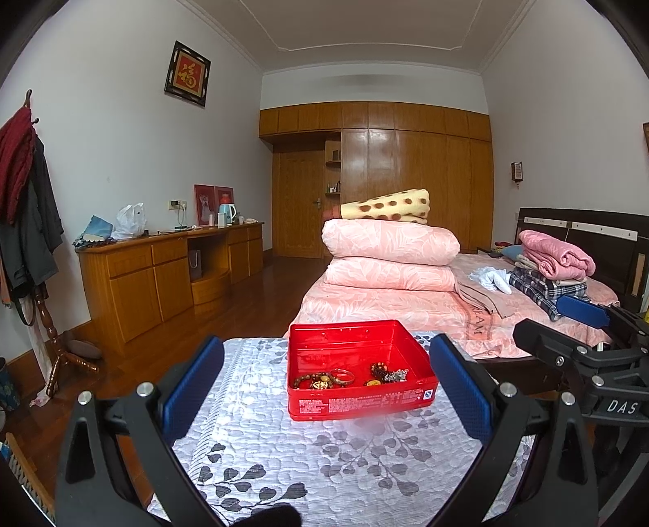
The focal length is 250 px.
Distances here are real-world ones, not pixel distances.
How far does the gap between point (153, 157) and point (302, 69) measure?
2980 mm

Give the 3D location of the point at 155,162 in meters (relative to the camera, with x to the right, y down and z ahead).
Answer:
(-1.508, -0.906, 1.749)

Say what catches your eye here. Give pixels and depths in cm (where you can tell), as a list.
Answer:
- bed (387,309): 95.6 cm
- grey leaf-patterned cloth (325,468): 24.2 cm
- silvery brooch (395,375): 41.5 cm
- brown bead bracelet (307,381)
- wooden sideboard (161,268): 147.7 cm
- red open tin box (362,403): 33.2 cm

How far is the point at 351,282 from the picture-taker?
45.53 inches

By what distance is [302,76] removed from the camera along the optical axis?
328.5 centimetres

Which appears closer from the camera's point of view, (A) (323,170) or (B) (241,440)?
(B) (241,440)

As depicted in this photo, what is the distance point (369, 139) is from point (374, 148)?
158 millimetres

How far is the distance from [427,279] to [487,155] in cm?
318.1

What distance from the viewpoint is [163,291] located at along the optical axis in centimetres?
149.6

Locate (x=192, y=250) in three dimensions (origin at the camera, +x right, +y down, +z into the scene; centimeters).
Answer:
(-107.4, -10.8, 185.3)

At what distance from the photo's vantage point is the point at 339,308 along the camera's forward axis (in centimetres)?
97.2

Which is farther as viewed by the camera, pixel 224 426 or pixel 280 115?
pixel 280 115

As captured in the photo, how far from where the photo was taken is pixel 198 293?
6.135ft

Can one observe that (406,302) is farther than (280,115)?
No

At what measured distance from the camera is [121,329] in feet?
3.67

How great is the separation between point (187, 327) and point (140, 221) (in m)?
0.81

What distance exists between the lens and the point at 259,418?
1.084ft

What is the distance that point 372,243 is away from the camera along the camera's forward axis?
1.10 meters
